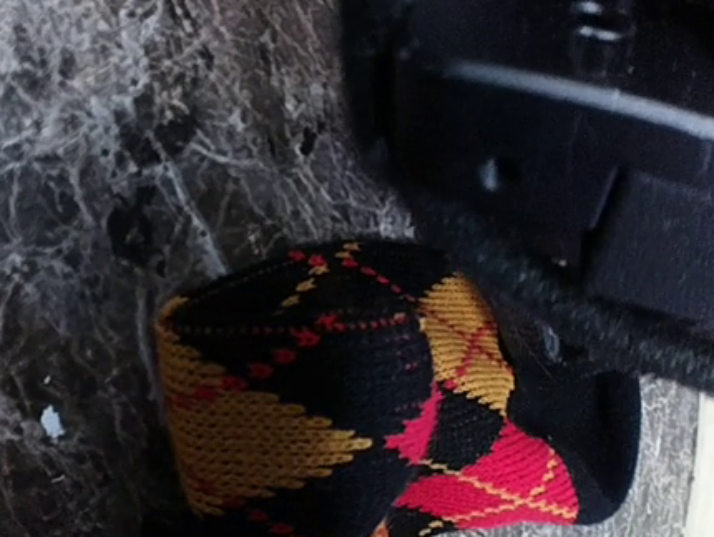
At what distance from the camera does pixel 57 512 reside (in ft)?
0.254

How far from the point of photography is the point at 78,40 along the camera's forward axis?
7.9 centimetres

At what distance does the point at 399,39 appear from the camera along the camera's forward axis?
4.7 cm

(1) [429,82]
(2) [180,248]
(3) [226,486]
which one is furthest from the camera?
(2) [180,248]

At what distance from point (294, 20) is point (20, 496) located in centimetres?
9.9

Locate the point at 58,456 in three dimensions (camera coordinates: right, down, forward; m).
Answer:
(-0.047, 0.030, 0.078)

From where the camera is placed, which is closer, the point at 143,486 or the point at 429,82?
the point at 429,82

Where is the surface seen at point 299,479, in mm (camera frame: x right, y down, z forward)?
(-7, 27, 70)

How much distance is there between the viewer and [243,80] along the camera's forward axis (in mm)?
98

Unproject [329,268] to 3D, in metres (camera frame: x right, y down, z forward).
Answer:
(-0.004, 0.000, 0.086)

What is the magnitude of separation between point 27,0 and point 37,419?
0.068 m

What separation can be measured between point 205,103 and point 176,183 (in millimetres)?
15

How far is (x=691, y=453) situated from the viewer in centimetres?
25.0

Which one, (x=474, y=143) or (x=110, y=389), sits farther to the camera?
(x=110, y=389)

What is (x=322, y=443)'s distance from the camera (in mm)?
70

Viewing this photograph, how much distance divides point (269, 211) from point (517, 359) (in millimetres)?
55

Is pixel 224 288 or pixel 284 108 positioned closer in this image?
pixel 224 288

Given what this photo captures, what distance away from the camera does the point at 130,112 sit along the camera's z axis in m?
0.085

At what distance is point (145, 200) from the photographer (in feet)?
0.286

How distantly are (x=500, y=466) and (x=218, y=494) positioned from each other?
0.194 feet

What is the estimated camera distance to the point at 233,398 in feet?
0.232

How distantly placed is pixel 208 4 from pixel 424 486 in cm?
9.6

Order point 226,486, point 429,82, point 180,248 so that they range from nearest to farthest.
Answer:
point 429,82, point 226,486, point 180,248
